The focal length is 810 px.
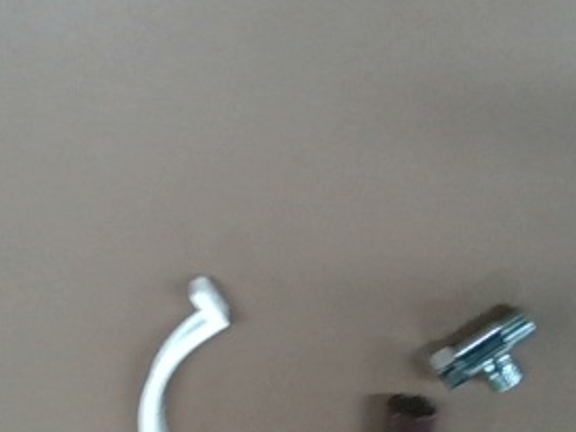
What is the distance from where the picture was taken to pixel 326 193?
1.492ft

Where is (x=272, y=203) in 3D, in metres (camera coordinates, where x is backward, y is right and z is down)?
(-0.457, -0.009, -0.006)

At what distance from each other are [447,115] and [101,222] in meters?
0.20

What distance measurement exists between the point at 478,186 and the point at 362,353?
0.12 meters

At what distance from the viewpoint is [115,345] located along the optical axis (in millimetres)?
478

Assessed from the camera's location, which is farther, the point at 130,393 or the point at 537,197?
the point at 130,393

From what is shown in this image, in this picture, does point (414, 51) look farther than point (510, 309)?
No

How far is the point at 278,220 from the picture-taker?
459 mm

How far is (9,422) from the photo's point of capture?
19.35 inches

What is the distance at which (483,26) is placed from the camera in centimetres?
43.4

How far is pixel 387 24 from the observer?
1.423 feet

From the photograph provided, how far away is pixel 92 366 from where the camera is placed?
48.2 cm

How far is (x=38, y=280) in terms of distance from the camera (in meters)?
0.47

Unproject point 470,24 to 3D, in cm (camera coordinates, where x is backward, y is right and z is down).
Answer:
(-43.3, 9.3, -9.7)

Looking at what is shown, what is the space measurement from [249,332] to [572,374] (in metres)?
0.19

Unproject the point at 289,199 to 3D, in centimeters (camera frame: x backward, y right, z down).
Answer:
(-45.6, 0.0, -0.8)

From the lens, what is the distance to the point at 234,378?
0.48 m

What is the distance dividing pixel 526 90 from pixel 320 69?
10.9 centimetres

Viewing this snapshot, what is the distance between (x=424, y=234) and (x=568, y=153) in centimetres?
8.7

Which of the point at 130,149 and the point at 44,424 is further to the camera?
the point at 44,424

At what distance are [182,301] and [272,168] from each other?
0.310 ft
